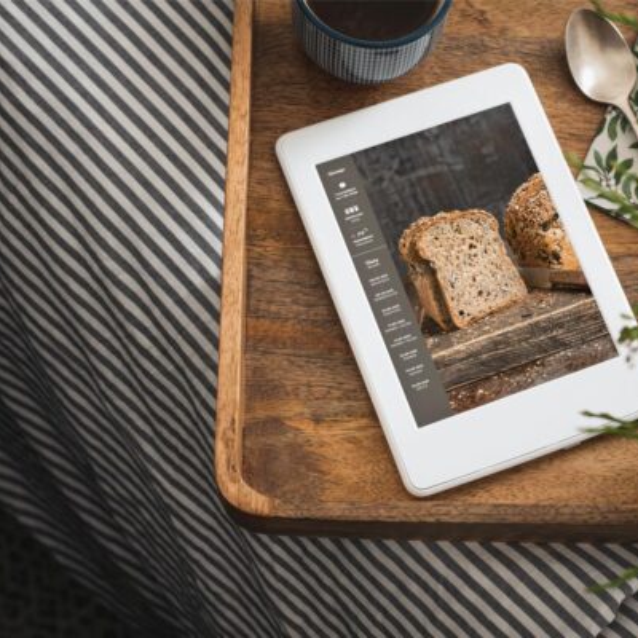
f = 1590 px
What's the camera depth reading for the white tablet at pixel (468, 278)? 68.4 centimetres
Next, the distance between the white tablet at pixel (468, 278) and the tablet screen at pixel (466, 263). 0.6 centimetres
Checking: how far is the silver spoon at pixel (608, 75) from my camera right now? 69.3 centimetres
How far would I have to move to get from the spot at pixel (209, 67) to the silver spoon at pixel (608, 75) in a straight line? 18.6 centimetres
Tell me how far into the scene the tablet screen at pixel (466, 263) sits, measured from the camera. 68.5 centimetres
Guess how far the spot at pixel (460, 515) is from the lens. 64.6 centimetres
